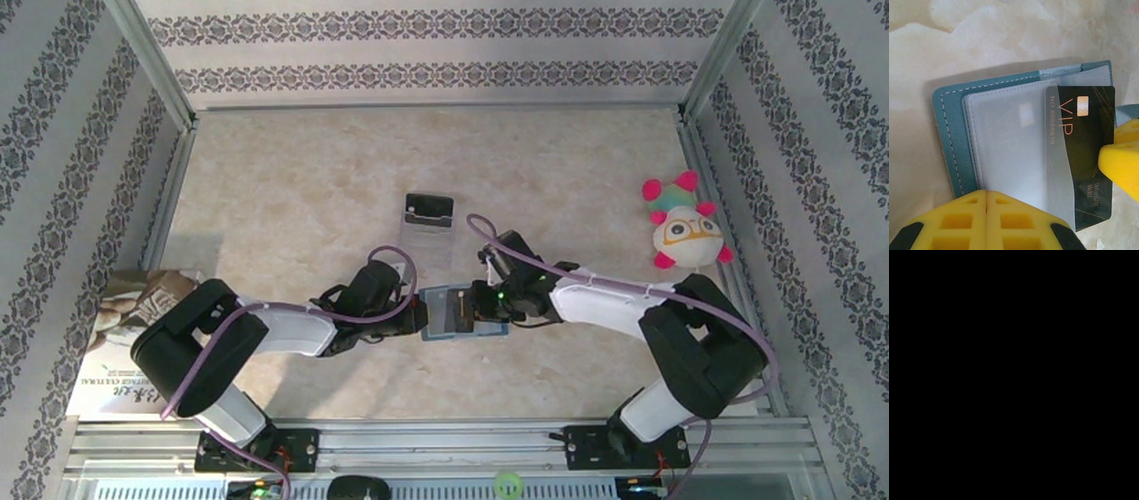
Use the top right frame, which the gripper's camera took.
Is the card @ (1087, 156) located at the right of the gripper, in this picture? Yes.
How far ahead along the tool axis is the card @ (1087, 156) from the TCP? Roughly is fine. 3 centimeters.
